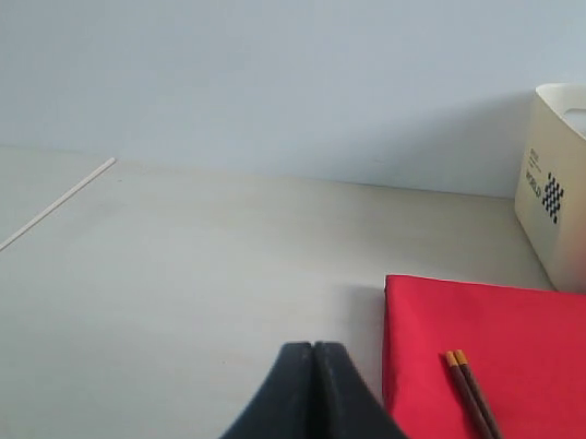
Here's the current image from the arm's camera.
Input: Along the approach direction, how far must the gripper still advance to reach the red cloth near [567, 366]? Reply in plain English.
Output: The red cloth near [567, 366] lies ahead of the gripper tips, along the gripper axis, by 0.239 m.
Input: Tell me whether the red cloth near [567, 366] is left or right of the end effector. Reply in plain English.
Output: The lateral correction needed for the red cloth near [567, 366] is to the right.
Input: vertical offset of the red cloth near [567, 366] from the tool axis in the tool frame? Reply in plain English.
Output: For the arm to point straight at the red cloth near [567, 366], its up/down shift in the gripper's own frame is 0.156 m down.
